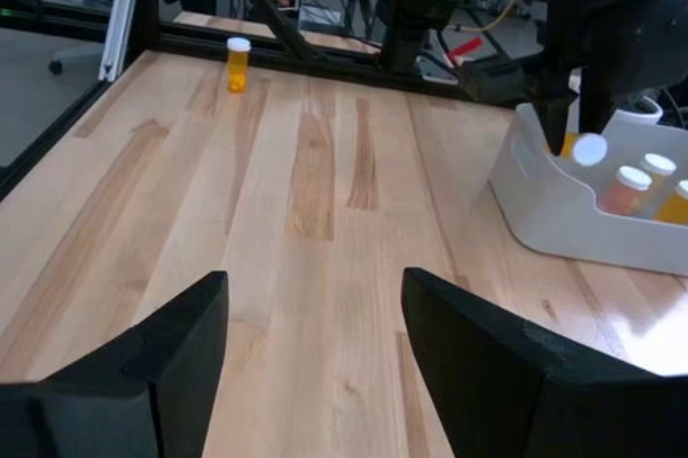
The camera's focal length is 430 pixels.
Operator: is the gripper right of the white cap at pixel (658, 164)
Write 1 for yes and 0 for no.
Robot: 0
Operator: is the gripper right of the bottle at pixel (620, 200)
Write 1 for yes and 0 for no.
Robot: 0
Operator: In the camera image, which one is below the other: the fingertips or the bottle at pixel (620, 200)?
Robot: The fingertips.
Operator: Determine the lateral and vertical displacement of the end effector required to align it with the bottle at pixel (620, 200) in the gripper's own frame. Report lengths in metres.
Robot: Right 0.296 metres, down 0.064 metres.
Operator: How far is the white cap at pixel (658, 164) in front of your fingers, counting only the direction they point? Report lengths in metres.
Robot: Roughly 0.292 metres.
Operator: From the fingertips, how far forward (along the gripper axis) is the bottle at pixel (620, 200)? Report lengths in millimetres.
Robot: Roughly 273 millimetres.
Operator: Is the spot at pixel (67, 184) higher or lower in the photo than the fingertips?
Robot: Higher.
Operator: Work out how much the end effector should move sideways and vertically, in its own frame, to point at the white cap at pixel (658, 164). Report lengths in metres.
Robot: Right 0.338 metres, down 0.035 metres.
